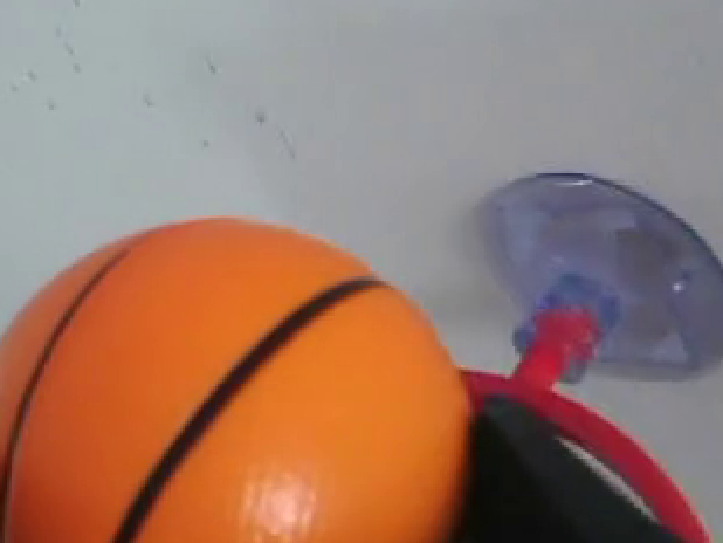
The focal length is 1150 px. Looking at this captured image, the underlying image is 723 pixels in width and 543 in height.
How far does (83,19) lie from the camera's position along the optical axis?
0.231 meters

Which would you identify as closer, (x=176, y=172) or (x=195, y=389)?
(x=195, y=389)

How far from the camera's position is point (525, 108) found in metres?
0.179

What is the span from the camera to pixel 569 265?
19.3 centimetres

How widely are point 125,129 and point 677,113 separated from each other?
4.89 inches

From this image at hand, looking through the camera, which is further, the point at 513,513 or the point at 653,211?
the point at 653,211

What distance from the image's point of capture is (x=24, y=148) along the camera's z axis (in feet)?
0.908

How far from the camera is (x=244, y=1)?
0.657ft

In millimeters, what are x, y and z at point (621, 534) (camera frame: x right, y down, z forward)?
(19, 20, 93)

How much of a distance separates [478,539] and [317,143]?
0.368 ft

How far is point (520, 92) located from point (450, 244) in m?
0.038

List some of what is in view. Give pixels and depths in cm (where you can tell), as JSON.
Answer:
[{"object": "orange ball", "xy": [223, 497], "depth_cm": 9.4}, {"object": "red ring", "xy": [635, 469]}, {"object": "round suction cup", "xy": [614, 270], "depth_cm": 18.8}]

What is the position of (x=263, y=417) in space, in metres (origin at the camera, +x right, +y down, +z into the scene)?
(-0.008, 0.012, 0.097)

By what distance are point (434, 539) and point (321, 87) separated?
112mm

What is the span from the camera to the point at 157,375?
0.321 feet

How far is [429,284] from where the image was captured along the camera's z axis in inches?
8.58

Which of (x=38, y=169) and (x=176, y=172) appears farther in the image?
(x=38, y=169)

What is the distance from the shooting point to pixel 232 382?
0.098 m
